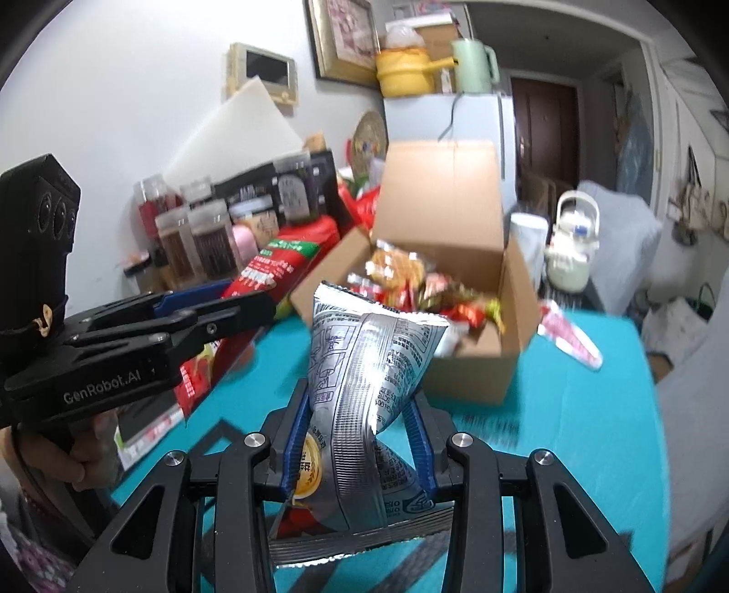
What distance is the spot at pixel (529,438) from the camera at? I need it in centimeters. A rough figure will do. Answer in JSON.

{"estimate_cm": 24}

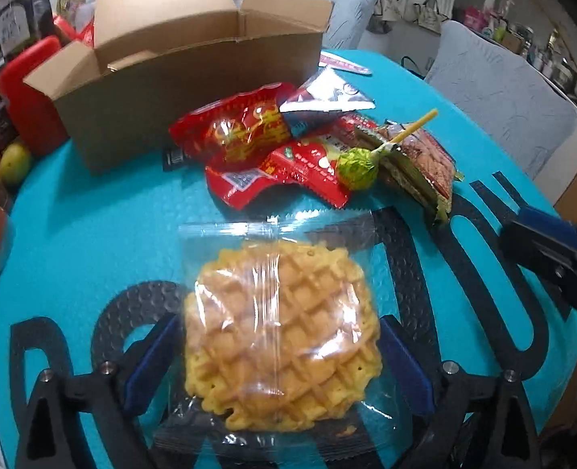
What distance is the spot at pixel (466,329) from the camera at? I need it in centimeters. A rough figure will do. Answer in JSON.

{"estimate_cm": 11}

